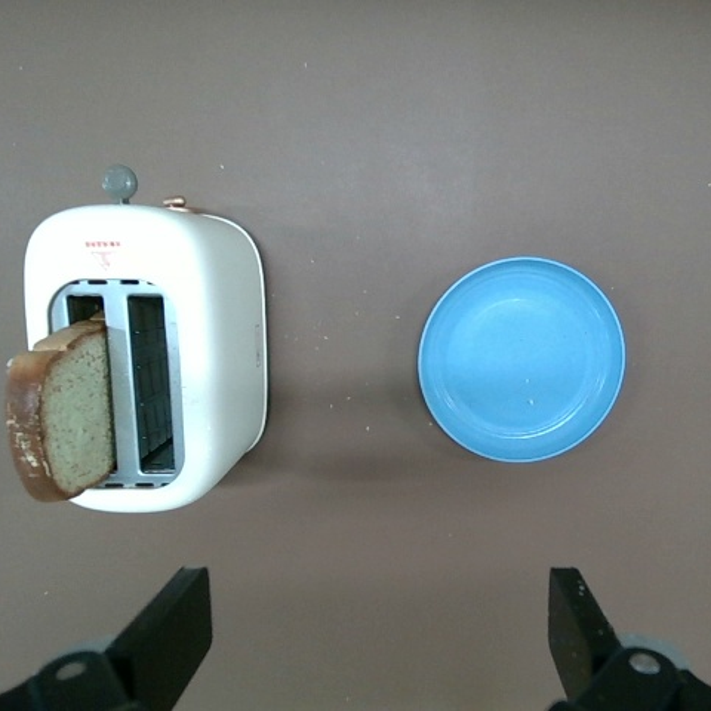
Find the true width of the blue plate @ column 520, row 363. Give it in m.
0.198 metres
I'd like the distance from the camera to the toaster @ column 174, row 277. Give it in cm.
39.3 centimetres
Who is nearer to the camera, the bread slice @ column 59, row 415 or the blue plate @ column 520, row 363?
the bread slice
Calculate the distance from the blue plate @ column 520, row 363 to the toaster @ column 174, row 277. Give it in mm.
325 millimetres
